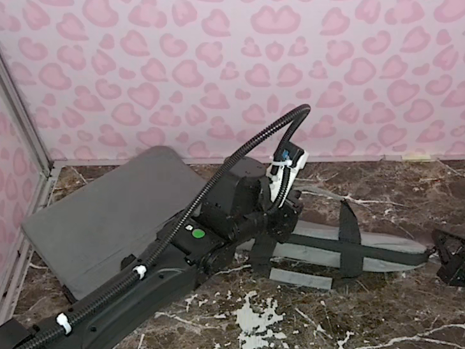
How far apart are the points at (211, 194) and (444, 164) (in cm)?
84.1
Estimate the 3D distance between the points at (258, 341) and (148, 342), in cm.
21.5
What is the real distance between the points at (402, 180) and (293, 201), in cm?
59.2
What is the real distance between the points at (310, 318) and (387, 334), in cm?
15.1
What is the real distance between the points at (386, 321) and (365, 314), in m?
0.043
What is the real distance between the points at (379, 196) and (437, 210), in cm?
13.7
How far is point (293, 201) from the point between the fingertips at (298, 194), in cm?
9.7
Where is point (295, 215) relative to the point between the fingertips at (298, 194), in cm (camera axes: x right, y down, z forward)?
-1.7, 3.3, -10.5
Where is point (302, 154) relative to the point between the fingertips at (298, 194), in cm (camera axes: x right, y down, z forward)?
-0.6, -5.6, -10.9
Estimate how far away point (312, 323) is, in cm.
95.4
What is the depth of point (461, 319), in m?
0.949
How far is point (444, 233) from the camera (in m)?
0.759
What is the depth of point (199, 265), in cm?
56.3
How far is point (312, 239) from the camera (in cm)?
80.2
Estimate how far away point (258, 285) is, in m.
1.007
